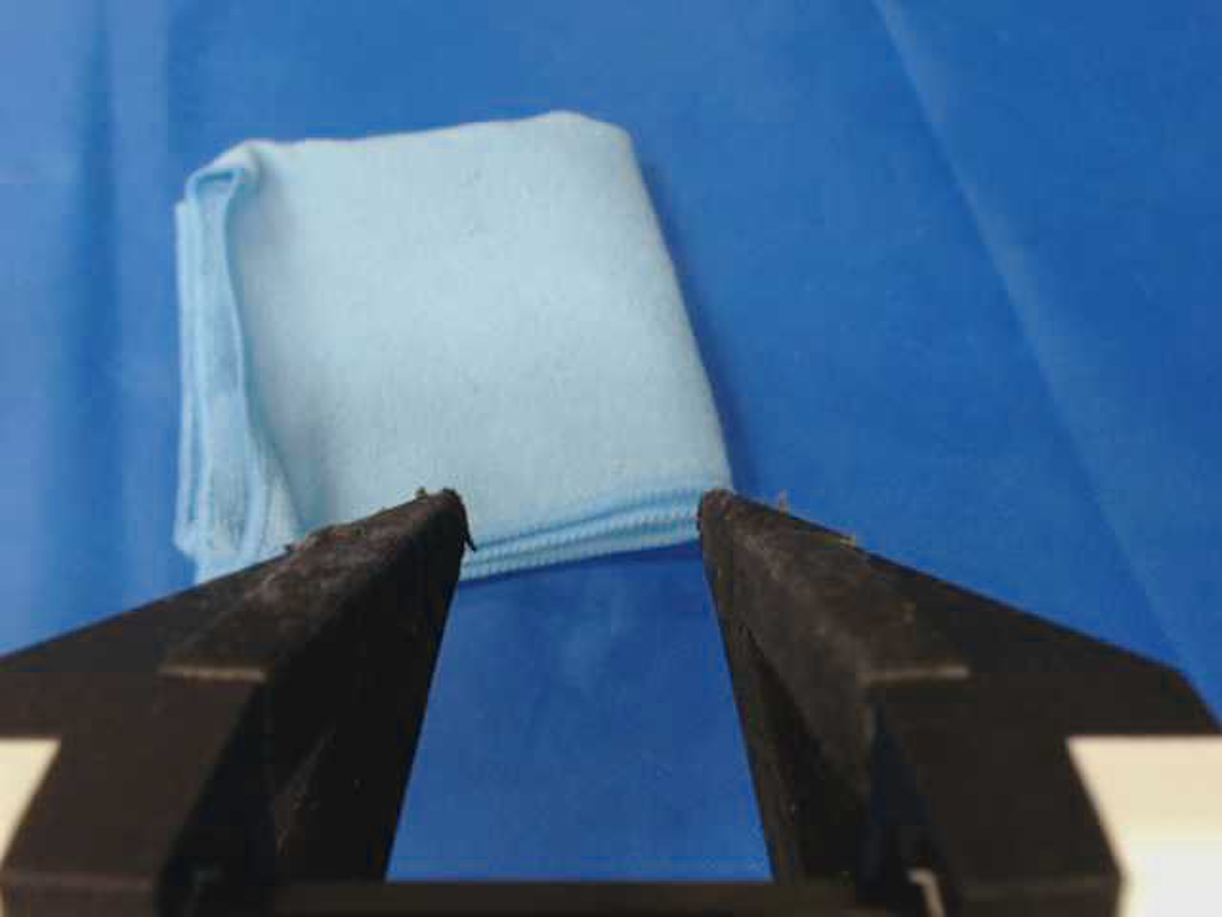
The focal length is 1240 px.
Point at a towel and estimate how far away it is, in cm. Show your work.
Location: (426, 310)
Edge pixels: (184, 376), (690, 328)
Size in the image = sqrt((690 - 184)^2 + (376 - 328)^2) = 508 px
True size: about 14.9 cm
Depth = focal length * true size / size in the image = 1240 * 14.9 / 508 = 36.4 cm
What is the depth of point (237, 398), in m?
0.35
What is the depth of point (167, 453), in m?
0.36
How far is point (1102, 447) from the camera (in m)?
0.36
